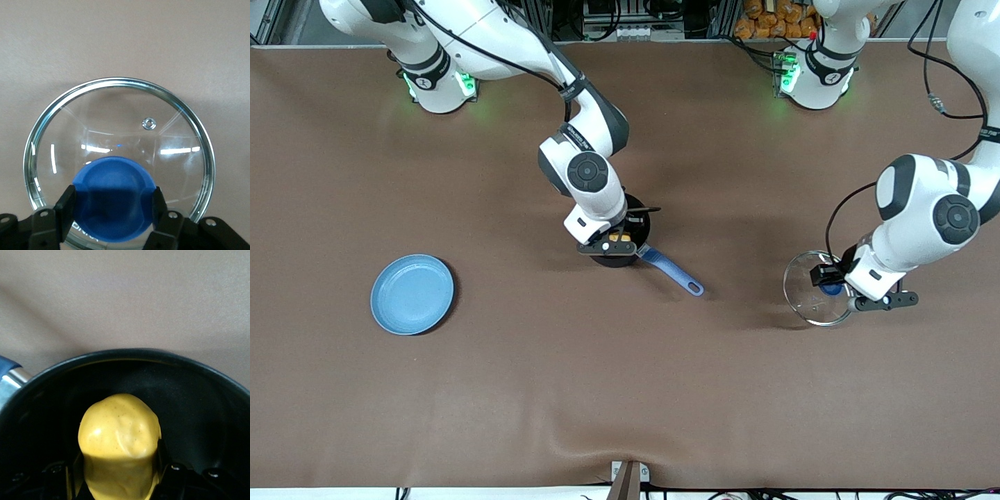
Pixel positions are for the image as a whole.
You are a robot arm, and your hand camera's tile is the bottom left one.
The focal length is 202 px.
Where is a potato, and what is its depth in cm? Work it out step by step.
Pixel: (118, 437)
Edge pixels: (79, 446), (157, 446)
Span in pixels = 157 - 79 = 78 px
Real span ≈ 5.1 cm
Distance from the camera = focal length · real span / span in pixels = 202 · 5.1 / 78 = 13.2 cm
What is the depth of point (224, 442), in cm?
17.1
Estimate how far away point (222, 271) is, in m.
0.15
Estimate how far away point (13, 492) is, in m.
0.10
